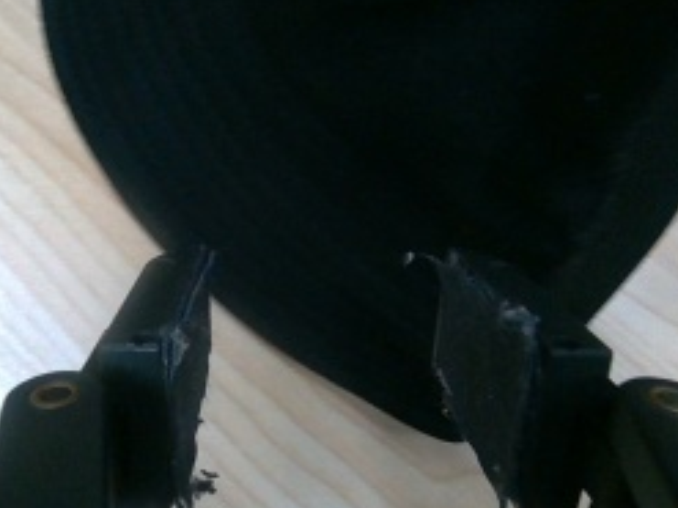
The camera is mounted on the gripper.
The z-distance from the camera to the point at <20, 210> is 19.1 centimetres.
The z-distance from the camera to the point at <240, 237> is 20.0 centimetres.
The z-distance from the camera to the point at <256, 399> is 20.1 centimetres.
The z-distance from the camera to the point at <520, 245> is 21.7 centimetres.
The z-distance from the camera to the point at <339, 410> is 20.6 centimetres.
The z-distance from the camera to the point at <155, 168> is 19.6 centimetres.
